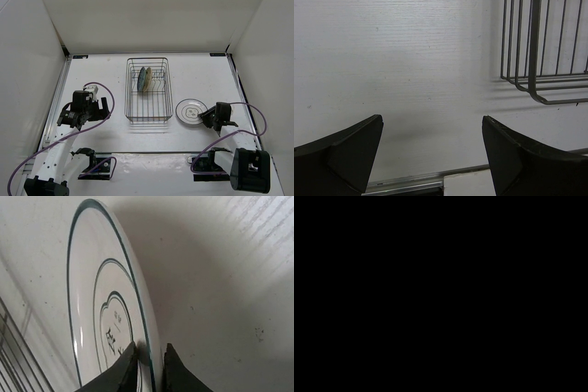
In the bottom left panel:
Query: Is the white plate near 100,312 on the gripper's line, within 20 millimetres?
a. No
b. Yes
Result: a
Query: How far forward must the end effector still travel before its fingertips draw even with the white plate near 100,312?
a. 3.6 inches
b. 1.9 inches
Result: b
